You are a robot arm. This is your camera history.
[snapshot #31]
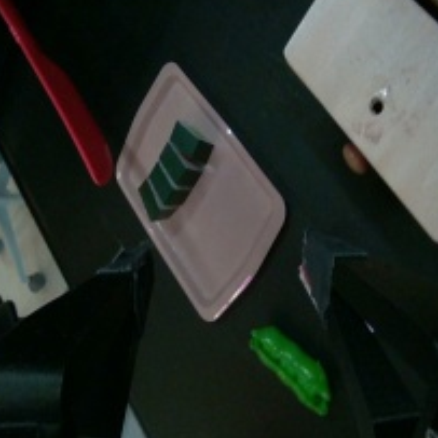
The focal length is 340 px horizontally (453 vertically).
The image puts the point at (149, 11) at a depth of 45 cm.
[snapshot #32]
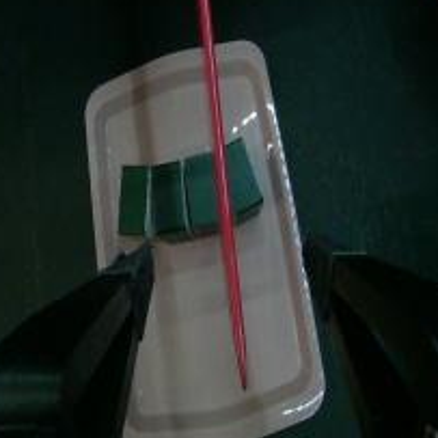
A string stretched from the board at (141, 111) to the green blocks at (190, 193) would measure 9 cm.
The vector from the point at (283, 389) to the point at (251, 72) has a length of 18 cm.
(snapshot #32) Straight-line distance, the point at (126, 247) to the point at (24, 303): 9 cm.
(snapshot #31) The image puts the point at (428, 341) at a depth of 7 cm.
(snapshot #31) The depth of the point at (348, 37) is 24 cm.
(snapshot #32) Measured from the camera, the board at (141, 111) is 28 cm away.
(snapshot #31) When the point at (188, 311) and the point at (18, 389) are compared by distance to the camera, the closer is the point at (18, 389).
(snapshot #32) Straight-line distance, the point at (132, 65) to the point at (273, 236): 16 cm.
